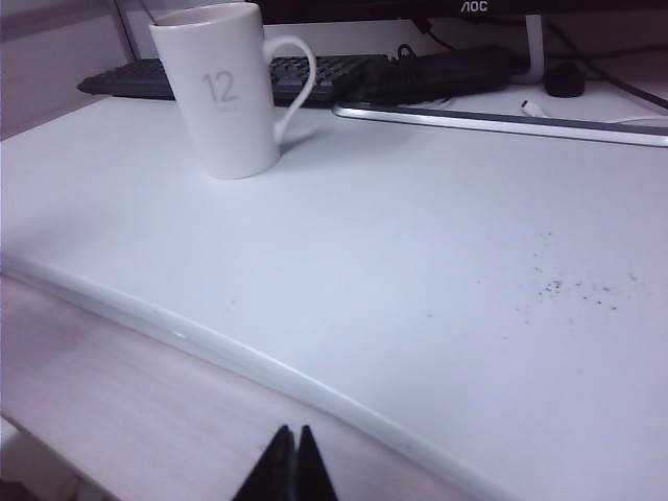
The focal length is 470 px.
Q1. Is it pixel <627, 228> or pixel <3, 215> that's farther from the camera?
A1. Pixel <3, 215>

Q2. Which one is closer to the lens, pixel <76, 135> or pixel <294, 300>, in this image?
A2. Pixel <294, 300>

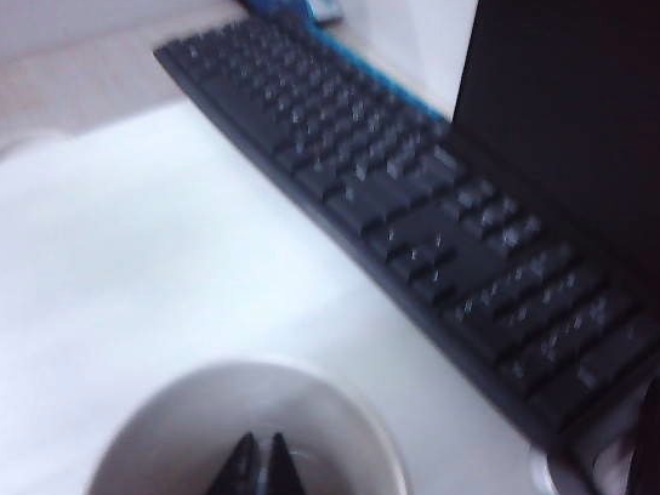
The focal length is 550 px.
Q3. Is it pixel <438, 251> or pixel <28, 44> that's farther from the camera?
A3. Pixel <28, 44>

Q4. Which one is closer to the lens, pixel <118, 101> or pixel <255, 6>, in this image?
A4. Pixel <118, 101>

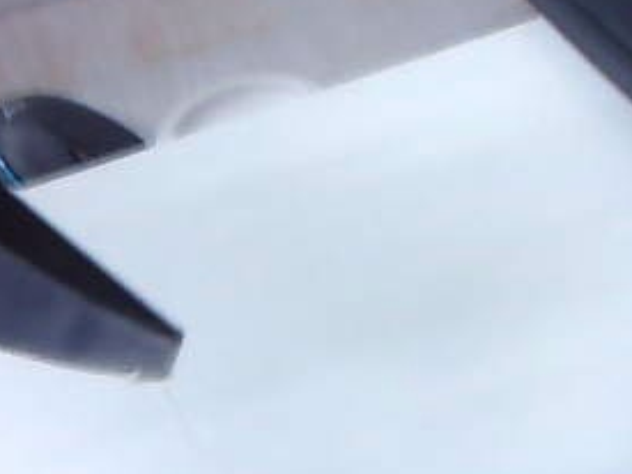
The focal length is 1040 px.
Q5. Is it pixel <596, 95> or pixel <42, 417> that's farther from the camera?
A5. Pixel <596, 95>

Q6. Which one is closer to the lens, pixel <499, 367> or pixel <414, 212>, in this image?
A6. Pixel <499, 367>

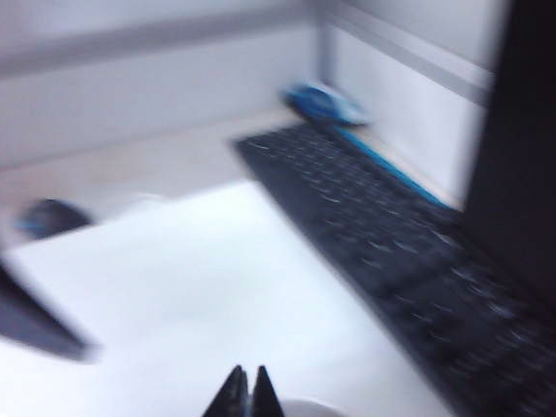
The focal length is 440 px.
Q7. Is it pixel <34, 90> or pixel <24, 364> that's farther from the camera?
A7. Pixel <34, 90>

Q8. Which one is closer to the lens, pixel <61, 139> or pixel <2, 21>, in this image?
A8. Pixel <2, 21>

